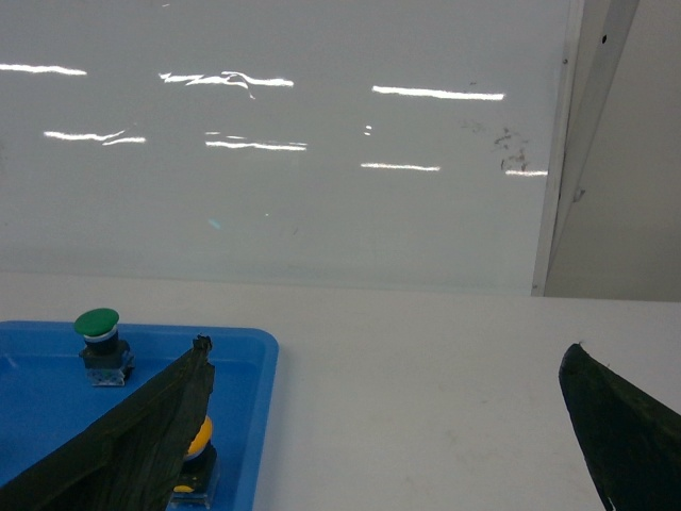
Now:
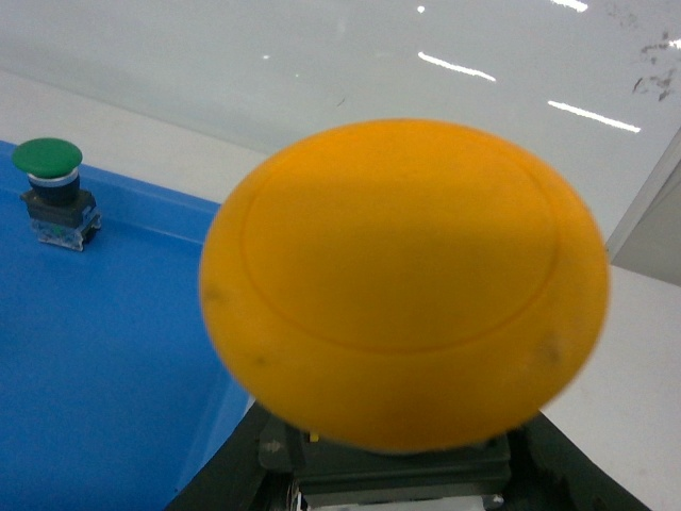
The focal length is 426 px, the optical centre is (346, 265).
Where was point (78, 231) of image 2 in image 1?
[120, 370]
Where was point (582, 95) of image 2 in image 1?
[467, 180]
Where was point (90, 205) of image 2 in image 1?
[127, 350]
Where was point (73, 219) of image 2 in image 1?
[116, 362]
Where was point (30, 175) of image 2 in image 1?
[85, 336]
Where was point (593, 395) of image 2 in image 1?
[539, 398]
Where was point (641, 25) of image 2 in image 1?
[487, 128]
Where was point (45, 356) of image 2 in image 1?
hidden
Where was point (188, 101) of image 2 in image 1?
[182, 259]
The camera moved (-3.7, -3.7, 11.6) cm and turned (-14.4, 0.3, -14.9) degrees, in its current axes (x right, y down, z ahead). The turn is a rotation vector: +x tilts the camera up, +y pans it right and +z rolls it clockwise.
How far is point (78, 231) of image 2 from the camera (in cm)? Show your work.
Same point in image 1: (120, 370)
Lens distortion: small
Corrected for the turn = (120, 370) rotated by (14.4, -0.3, 14.9) degrees = (115, 201)
Parallax in x = 115 − 78 = 37 px
Pixels from centre = 115 − 346 = -231 px
Depth = (focal length × move right − pixels from centre × move ahead) / parallax = (426 × (-3.7) − (-231) × 11.6) / 37 = (-1576.2 − (-2679.6)) / 37 = 1103.4 / 37 = 29.8 cm
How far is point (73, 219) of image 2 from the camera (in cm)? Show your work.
Same point in image 1: (116, 362)
Lens distortion: small
Corrected for the turn = (116, 362) rotated by (14.4, -0.3, 14.9) degrees = (112, 193)
Parallax in x = 112 − 73 = 39 px
Pixels from centre = 112 − 346 = -234 px
Depth = (focal length × move right − pixels from centre × move ahead) / parallax = (426 × (-3.7) − (-234) × 11.6) / 39 = (-1576.2 − (-2714.4)) / 39 = 1138.2 / 39 = 29.2 cm
